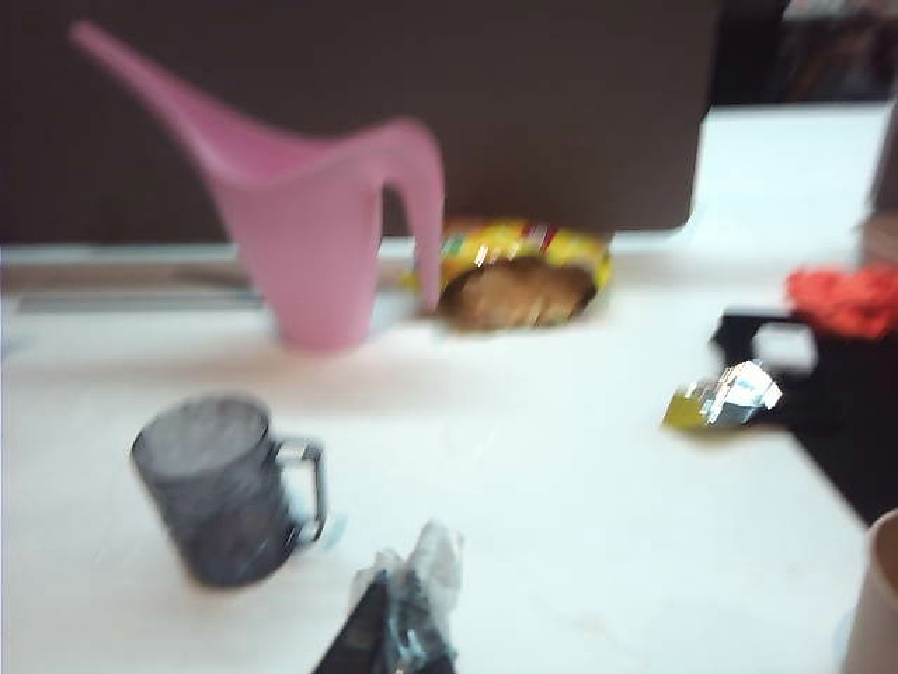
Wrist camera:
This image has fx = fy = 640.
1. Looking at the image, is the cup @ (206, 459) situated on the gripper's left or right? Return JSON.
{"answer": "left"}
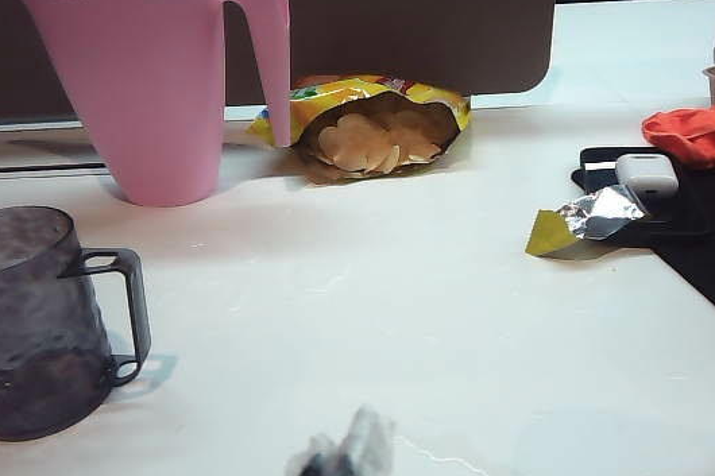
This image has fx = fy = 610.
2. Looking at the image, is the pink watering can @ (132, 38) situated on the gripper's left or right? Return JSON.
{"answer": "left"}
